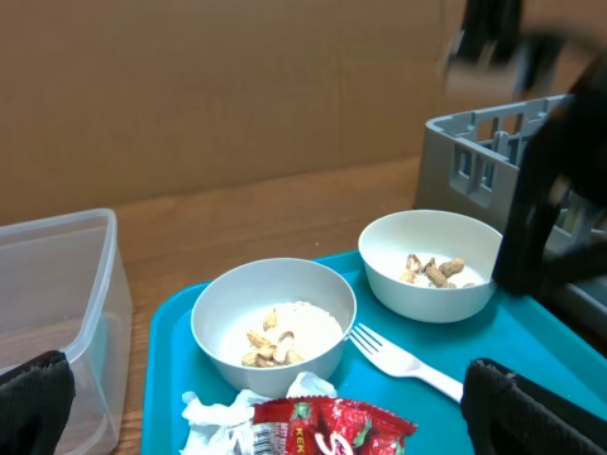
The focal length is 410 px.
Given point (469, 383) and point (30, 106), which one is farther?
point (30, 106)

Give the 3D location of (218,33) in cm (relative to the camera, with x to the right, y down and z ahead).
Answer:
(-11.0, -24.8, 51.6)

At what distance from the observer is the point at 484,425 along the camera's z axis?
0.296ft

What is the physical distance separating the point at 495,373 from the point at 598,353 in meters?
0.28

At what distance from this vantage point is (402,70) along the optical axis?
59.2cm

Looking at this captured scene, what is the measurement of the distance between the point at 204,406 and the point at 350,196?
0.36 meters

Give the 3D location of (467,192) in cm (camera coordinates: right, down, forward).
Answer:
(16.1, -3.4, 42.1)

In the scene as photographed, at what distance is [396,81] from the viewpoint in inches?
23.57

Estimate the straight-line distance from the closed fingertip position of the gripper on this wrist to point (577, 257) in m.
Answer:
0.15

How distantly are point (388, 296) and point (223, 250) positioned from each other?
20.7 centimetres

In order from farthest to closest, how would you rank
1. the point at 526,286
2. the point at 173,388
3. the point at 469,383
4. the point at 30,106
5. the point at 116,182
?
the point at 116,182, the point at 30,106, the point at 173,388, the point at 526,286, the point at 469,383

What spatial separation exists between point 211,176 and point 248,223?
134 millimetres

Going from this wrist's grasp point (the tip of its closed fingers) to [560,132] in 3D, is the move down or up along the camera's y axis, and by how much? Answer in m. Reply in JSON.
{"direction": "up", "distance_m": 0.070}

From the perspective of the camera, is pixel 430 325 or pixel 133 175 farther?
pixel 133 175

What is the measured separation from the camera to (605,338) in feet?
1.01

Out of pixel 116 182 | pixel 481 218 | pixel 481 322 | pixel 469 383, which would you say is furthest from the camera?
pixel 116 182

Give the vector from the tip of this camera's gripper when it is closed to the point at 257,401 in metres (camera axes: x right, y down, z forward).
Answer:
(-0.021, 0.076, 0.163)

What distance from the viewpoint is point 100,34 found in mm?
487

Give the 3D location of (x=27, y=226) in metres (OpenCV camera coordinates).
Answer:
(-0.236, -0.001, 0.330)

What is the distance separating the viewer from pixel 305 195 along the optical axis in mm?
572

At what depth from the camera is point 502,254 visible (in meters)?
0.20

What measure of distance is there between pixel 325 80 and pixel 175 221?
0.932 feet

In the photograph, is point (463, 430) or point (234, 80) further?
point (234, 80)

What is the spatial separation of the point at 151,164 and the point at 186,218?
11.0 centimetres

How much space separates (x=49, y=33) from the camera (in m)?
0.47

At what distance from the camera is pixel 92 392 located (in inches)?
8.99

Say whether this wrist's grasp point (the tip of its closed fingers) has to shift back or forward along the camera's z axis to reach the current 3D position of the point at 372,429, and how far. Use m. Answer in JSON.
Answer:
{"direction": "forward", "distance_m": 0.099}
